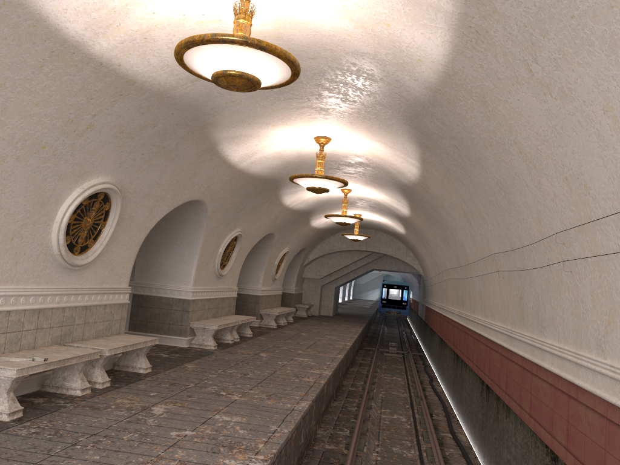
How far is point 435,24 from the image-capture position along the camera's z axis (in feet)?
13.3

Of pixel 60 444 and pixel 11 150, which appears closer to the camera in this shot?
pixel 60 444

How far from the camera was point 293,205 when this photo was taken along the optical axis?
14.6 meters

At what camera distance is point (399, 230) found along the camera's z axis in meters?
19.1

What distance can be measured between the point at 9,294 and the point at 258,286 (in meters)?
11.4

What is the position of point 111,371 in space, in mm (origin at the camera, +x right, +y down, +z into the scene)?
(-2911, 2040, 7883)

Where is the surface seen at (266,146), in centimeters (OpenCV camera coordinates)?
(-74, -148, 923)

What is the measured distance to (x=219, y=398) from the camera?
6.84 meters

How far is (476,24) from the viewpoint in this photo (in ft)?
12.0

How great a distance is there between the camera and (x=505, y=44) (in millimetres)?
3553

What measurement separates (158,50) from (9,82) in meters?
1.41

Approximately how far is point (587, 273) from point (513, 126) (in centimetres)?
129

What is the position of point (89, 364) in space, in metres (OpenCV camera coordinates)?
(-2.68, 1.60, 6.52)

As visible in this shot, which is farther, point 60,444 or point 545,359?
point 545,359

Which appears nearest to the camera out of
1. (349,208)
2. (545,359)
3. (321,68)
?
(545,359)

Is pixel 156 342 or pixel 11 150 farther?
pixel 156 342

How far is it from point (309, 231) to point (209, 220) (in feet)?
29.1

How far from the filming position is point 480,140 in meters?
5.31

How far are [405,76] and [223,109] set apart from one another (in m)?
2.81

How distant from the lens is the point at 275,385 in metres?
7.93

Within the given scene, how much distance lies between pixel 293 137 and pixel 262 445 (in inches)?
210

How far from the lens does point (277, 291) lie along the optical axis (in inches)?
765

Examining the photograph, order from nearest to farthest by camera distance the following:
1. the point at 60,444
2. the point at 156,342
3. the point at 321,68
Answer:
the point at 60,444, the point at 321,68, the point at 156,342
